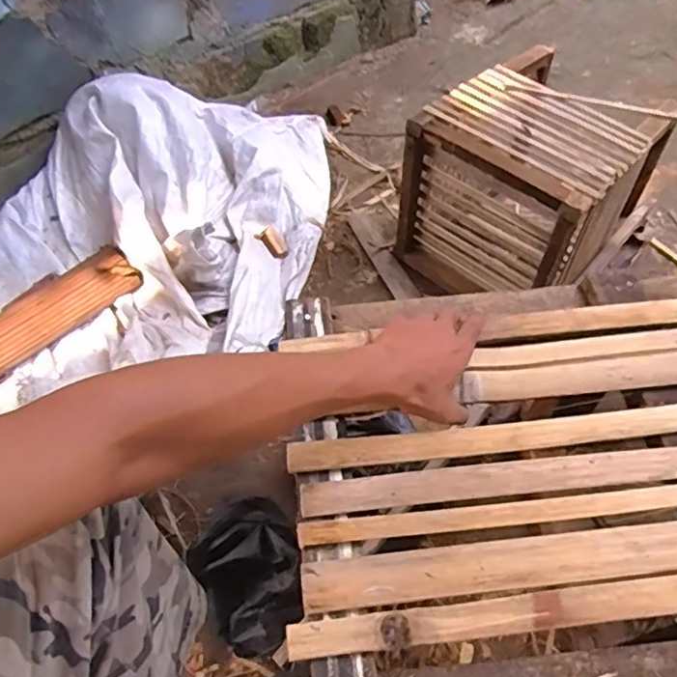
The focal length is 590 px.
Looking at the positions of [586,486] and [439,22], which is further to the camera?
[439,22]

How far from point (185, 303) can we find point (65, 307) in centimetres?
24.2

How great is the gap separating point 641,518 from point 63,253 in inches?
43.41

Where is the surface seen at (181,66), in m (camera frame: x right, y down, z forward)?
(-0.355, -0.611, 1.350)

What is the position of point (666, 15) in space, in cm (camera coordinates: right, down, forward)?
(89.1, -87.4, 167.1)

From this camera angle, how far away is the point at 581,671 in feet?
1.49

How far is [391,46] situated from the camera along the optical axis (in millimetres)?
1624

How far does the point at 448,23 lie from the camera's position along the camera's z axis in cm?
170.0

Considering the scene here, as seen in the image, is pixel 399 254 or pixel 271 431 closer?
pixel 271 431

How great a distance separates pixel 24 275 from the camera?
3.761 feet

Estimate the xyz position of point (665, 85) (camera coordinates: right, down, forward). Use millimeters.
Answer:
(776, -599, 1454)

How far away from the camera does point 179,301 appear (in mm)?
1036

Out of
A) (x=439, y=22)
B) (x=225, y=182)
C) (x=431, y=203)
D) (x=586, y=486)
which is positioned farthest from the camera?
(x=439, y=22)

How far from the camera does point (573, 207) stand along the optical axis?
821mm

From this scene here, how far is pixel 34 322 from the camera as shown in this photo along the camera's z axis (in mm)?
1071

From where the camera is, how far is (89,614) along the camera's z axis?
45.4 cm

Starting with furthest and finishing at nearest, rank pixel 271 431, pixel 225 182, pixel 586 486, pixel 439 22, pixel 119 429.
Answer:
pixel 439 22 → pixel 225 182 → pixel 586 486 → pixel 271 431 → pixel 119 429

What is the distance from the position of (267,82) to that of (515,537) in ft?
4.40

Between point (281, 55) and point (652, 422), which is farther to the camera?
point (281, 55)

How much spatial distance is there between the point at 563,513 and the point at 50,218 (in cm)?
110.0

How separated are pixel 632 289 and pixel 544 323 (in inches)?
4.94

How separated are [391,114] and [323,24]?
304mm

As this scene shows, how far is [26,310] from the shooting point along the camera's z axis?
108.3 cm
